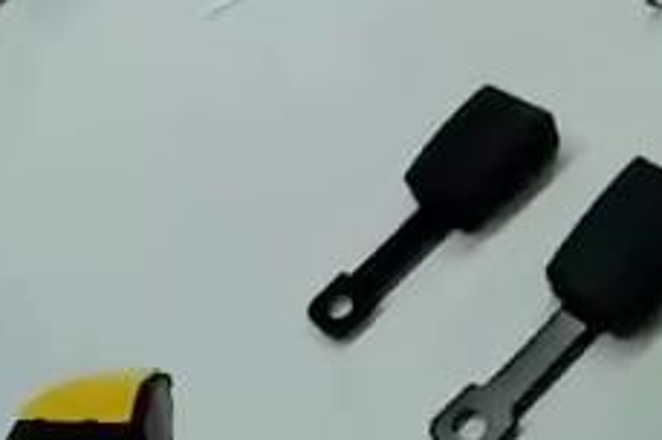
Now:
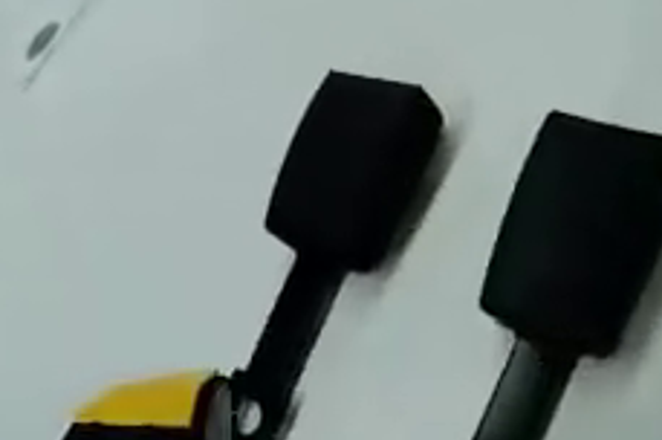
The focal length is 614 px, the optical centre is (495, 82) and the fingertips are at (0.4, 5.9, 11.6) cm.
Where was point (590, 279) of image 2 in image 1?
[627, 279]
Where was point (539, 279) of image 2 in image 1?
[591, 268]
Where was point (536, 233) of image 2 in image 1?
[599, 235]
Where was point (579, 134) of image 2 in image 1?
[652, 177]
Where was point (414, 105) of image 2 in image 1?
[539, 125]
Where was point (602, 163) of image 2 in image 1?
out of view
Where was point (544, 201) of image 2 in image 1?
[613, 215]
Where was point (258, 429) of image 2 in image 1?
[346, 317]
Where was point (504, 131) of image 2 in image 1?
[600, 161]
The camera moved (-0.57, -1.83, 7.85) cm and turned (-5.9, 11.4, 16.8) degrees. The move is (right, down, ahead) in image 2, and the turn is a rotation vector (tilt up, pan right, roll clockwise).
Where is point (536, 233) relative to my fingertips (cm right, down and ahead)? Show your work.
Same point in image 1: (599, 235)
Lens distortion: small
Corrected for the turn = (599, 235) rotated by (5.9, -11.4, -16.8) degrees = (506, 150)
Parallax in y = 150 - 233 = -83 px
Pixels from centre = 150 - 82 = 68 px
Depth = (focal length · move down - pixels from centre · move ahead) / parallax = (614 · (-1.83) - 68 · 7.85) / (-83) = (-1123.62 - 533.8) / (-83) = -1657.42 / (-83) = 20.0 cm
Right of the camera = (x - centre x) · depth / focal length = (536 - 495) · 20.0 / 614 = 1.3 cm
Down from the camera = (y - centre y) · depth / focal length = (233 - 82) · 20.0 / 614 = 4.9 cm
From the fingertips = (right, down, depth) - fingertips = (1.3, 4.9, 20.0) - (0.4, 5.9, 11.6) = (0.9, -1.0, 8.4) cm
Is that point where the fingertips would close? no
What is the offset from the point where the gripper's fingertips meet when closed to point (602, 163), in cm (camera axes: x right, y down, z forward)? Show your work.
Same point in image 1: out of view, so can't triangulate
Estimated depth ≈ 19.5 cm
Right of the camera = (x - centre x) · depth / focal length = (602 - 495) · 19.5 / 614 = 3.4 cm
Down from the camera = (y - centre y) · depth / focal length = (163 - 82) · 19.5 / 614 = 2.6 cm
From the fingertips = (right, down, depth) - fingertips = (3.4, 2.6, 19.5) - (0.4, 5.9, 11.6) = (3.0, -3.3, 7.9) cm
Is that point where the fingertips would close? no
